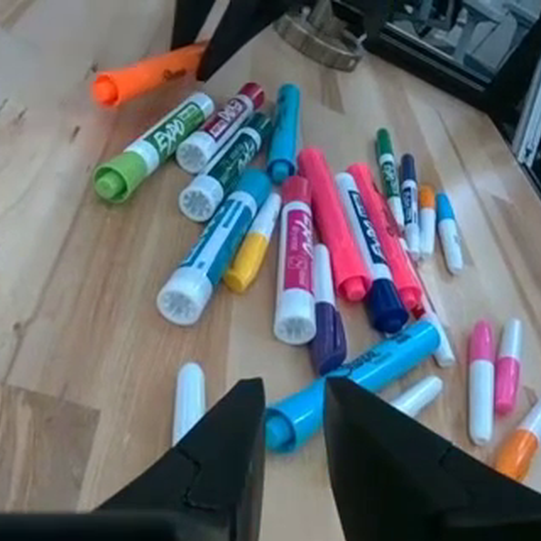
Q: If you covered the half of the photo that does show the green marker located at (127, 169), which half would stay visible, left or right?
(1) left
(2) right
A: 2
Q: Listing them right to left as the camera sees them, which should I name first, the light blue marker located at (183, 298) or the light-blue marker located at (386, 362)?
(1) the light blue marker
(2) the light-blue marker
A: 2
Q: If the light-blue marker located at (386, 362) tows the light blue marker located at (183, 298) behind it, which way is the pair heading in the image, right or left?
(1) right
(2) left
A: 1
